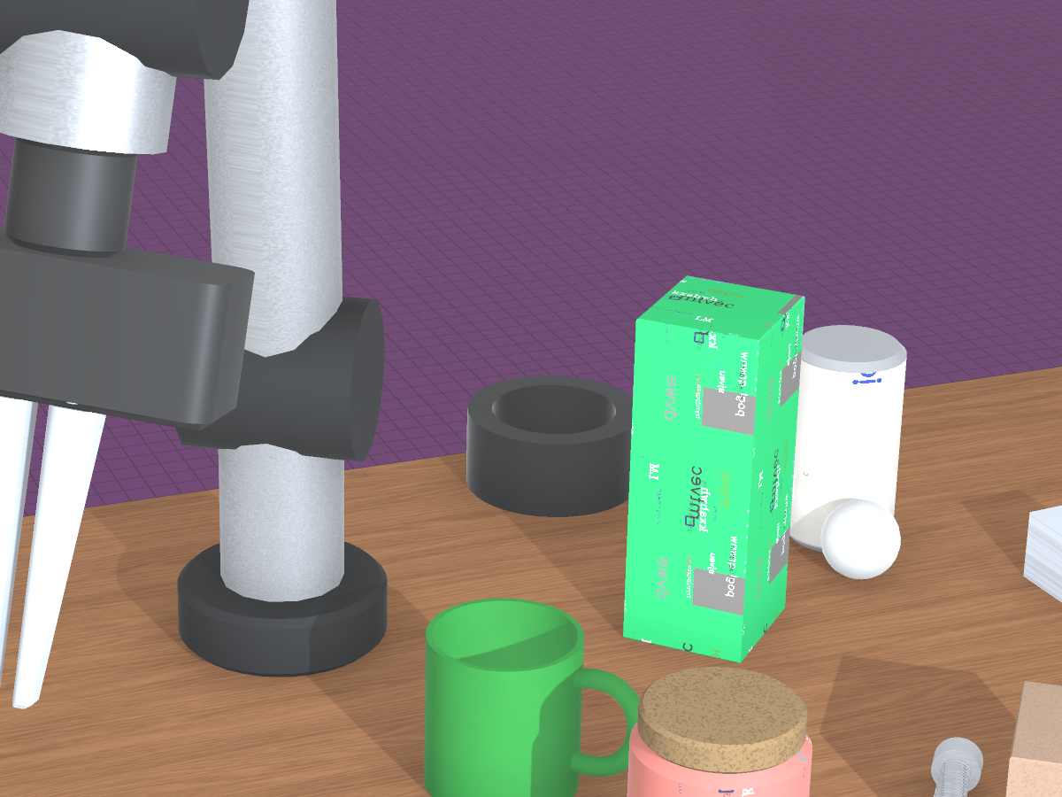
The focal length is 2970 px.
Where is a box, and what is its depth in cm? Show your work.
Pixel: (711, 466)
Endpoints: (698, 654), (722, 282)
Size in pixels = √((722 - 698)² + (654 - 282)²) = 373 px
Actual size ≈ 20.4 cm
Depth = focal length × actual size / size in pixels = 2970 × 20.4 / 373 = 162.4 cm
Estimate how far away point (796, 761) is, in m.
1.348
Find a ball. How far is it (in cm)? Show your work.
Pixel: (860, 539)
Endpoints: (820, 539), (900, 539)
Size in pixels = 900 - 820 = 80 px
Actual size ≈ 4.5 cm
Depth = focal length × actual size / size in pixels = 2970 × 4.5 / 80 = 167.1 cm
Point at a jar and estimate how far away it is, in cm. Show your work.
Pixel: (719, 737)
Endpoints: (631, 731), (805, 731)
Size in pixels = 805 - 631 = 174 px
Actual size ≈ 8.2 cm
Depth = focal length × actual size / size in pixels = 2970 × 8.2 / 174 = 140.0 cm
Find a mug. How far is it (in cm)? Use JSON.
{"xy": [511, 708], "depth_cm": 143.8}
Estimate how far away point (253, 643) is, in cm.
158.1
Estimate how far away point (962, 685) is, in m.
1.602
